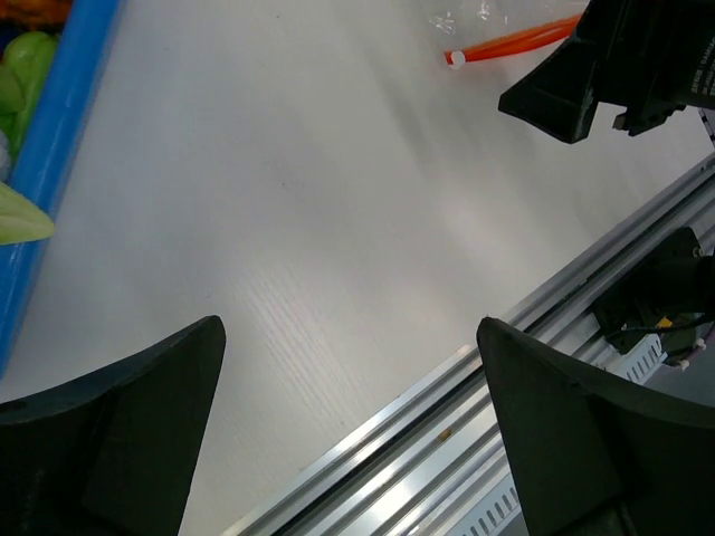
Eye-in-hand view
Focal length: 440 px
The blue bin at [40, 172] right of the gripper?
no

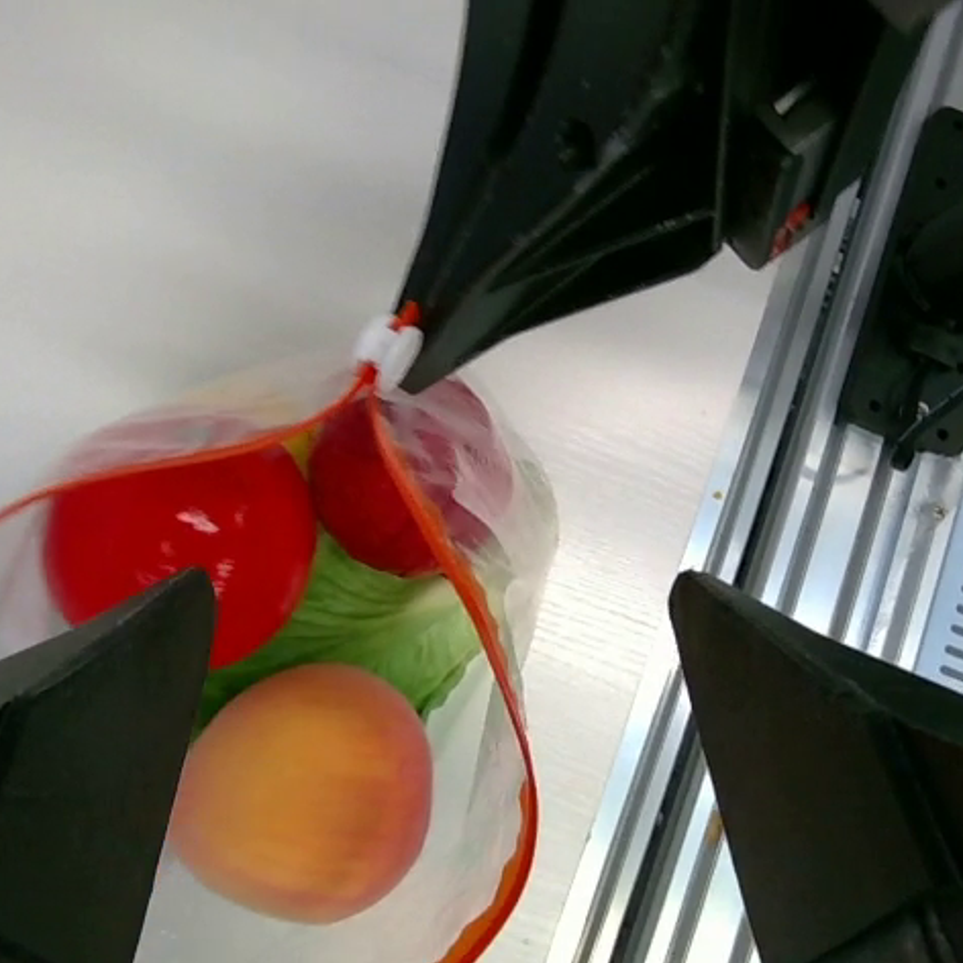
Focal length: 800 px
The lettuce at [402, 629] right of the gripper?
no

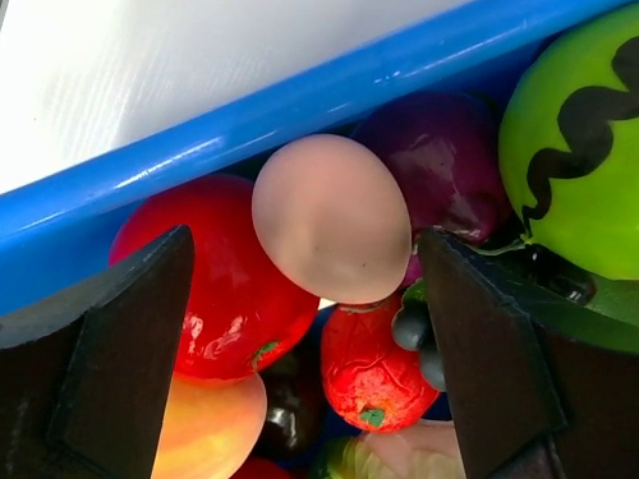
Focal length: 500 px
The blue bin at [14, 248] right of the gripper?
no

